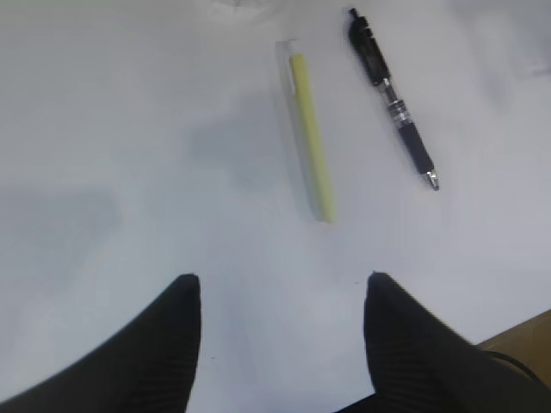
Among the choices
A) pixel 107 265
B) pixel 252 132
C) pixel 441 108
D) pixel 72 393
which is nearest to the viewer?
pixel 72 393

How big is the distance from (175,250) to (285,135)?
0.350ft

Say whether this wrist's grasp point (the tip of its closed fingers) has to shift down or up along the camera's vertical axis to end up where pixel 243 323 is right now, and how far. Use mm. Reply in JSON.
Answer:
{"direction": "down", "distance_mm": 53}

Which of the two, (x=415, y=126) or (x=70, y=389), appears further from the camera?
(x=415, y=126)

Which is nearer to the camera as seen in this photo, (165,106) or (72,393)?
(72,393)

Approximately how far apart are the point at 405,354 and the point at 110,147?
0.229 meters

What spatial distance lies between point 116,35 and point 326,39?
14.3 cm

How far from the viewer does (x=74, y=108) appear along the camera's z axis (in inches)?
10.37

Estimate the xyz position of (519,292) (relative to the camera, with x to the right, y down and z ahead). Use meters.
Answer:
(0.186, 0.077, 0.326)

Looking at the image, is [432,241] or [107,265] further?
[432,241]

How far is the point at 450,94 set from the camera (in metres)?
0.326

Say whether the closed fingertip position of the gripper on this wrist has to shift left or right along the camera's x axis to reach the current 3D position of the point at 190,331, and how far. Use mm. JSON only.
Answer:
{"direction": "left", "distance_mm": 24}

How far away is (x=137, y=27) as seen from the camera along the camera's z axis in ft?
0.907

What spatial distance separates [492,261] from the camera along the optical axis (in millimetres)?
322

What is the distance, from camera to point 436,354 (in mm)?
78

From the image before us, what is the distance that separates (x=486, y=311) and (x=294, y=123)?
0.199 meters

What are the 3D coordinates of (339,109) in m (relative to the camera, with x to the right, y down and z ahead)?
(0.046, -0.060, 0.304)

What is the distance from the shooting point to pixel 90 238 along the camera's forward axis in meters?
0.259

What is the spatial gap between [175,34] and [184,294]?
22.5 centimetres

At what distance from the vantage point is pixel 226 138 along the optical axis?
0.283 metres

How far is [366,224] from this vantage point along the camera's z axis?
11.84 inches

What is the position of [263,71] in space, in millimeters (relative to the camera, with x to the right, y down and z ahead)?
(-8, -84, 293)

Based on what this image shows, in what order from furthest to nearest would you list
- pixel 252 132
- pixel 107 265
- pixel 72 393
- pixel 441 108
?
1. pixel 441 108
2. pixel 252 132
3. pixel 107 265
4. pixel 72 393

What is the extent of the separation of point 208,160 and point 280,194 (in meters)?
0.053

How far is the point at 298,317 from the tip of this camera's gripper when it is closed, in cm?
17.1

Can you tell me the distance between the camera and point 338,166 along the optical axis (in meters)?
0.300

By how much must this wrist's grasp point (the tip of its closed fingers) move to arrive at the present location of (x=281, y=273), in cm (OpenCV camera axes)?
(0.1, 2.2, 16.3)
